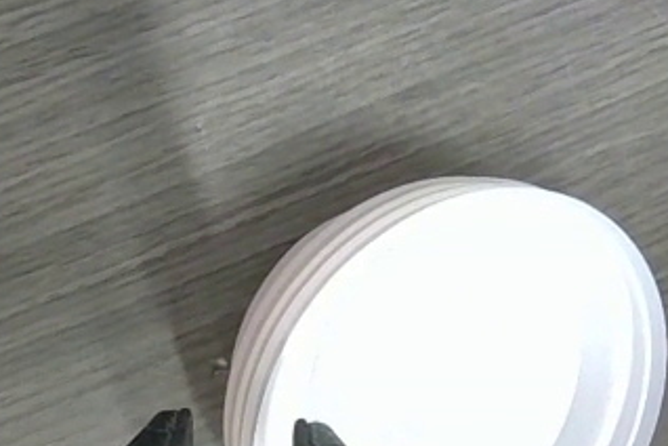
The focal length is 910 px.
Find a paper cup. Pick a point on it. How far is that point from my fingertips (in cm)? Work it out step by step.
Where the fingertips would meet: at (238, 434), depth ≈ 14.9 cm
Paper cup: at (454, 335), depth ≈ 17.9 cm
Ahead = object depth - fingertip depth = 17.9 - 14.9 = 3.0 cm
Right of the fingertips ≈ 4.2 cm
Down from the fingertips ≈ -1.6 cm
Distance = sqrt(ahead^2 + right^2 + down^2) = sqrt(3.0^2 + 4.2^2 + (-1.6)^2) = 5.4 cm
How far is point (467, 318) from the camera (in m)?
0.18
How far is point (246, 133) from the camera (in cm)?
17.3
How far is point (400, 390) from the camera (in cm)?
18.1
